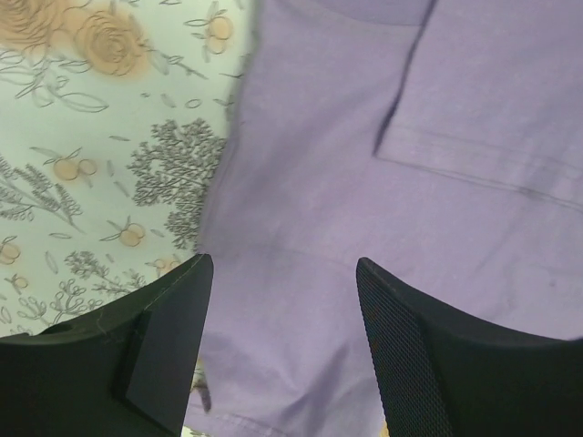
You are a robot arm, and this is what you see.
What depth would a depth sensor at the camera report for the point at (377, 402)? Roughly is fine. Reply in plain English. Answer: Looks like 27 centimetres.
The point at (23, 226) closer than the point at (139, 308)? Answer: Nope.
How far does the camera sit from the point at (75, 207)? Roughly is fine. Reply in plain English. Answer: Approximately 19 centimetres.
how far the point at (75, 207) from the point at (328, 19)
Roughly is fine. Reply in plain English. Answer: About 16 centimetres.
Which is closer to the camera if you compare the point at (328, 19) and the point at (369, 178)? Reply in plain English. Answer: That's the point at (328, 19).
please estimate depth for the point at (87, 22)
Roughly is fine. Reply in plain English. Answer: It's 16 centimetres away.
